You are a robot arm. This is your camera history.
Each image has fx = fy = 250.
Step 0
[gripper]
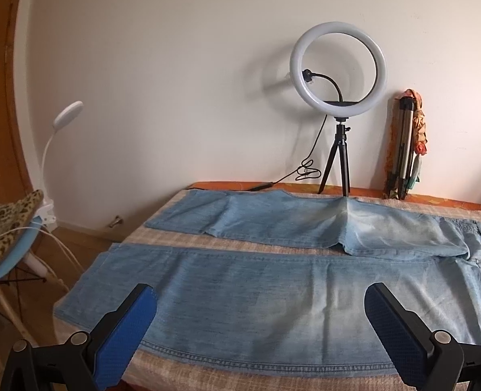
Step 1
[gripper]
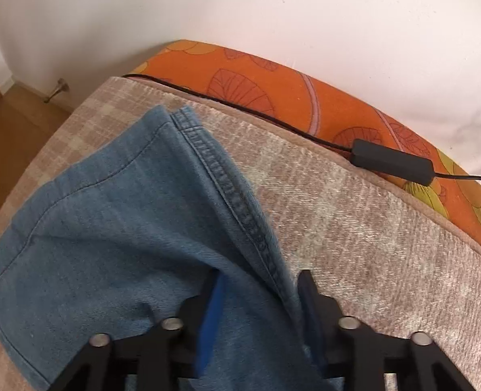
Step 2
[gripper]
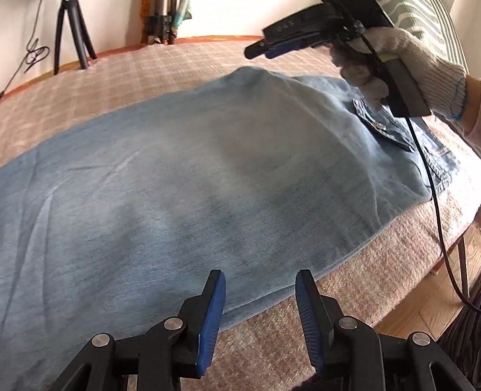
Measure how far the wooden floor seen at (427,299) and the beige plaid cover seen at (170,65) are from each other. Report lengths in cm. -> Roughly 94.6cm
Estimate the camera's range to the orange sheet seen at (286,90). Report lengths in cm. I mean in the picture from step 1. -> Roughly 20.1cm
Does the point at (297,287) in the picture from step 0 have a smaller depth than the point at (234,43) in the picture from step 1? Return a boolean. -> False
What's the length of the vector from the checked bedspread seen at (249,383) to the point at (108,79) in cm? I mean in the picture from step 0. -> Roughly 108.2cm
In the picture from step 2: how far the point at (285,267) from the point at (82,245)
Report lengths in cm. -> Roughly 13.7cm
